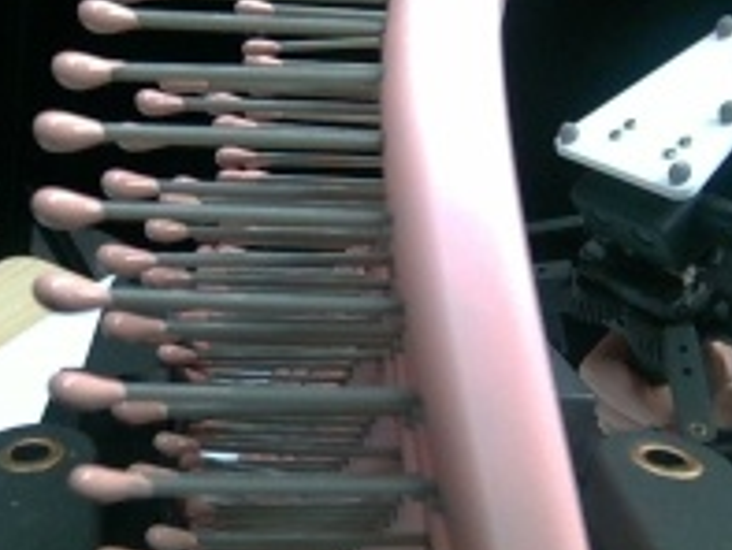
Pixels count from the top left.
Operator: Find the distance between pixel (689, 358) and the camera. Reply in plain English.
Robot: Pixel (689, 358) appears at a camera distance of 0.298 metres.
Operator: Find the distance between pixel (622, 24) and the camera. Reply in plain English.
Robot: Pixel (622, 24) appears at a camera distance of 1.205 metres.
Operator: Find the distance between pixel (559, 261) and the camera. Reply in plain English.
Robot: Pixel (559, 261) appears at a camera distance of 0.338 metres.
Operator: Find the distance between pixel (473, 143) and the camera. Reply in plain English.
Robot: Pixel (473, 143) appears at a camera distance of 0.063 metres.
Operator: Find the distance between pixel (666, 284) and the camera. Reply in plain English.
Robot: Pixel (666, 284) appears at a camera distance of 0.299 metres.
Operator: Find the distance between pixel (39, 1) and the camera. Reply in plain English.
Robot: Pixel (39, 1) appears at a camera distance of 1.331 metres.
